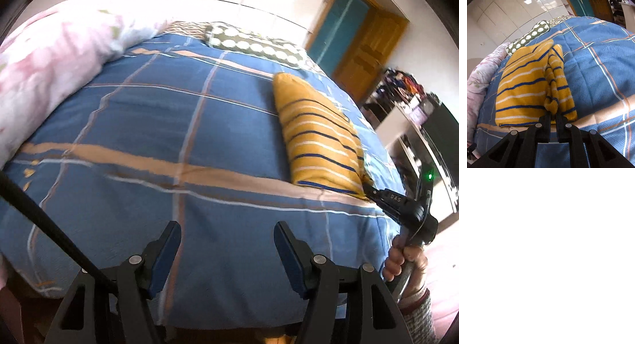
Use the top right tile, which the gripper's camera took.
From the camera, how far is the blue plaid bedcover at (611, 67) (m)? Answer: 0.125 m
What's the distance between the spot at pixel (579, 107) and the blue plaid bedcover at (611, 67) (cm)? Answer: 10.6 cm
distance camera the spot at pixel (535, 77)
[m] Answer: 0.144 m
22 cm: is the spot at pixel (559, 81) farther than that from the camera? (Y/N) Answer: N
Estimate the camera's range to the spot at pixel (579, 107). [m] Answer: 0.123 m
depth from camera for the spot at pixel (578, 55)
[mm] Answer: 185 mm
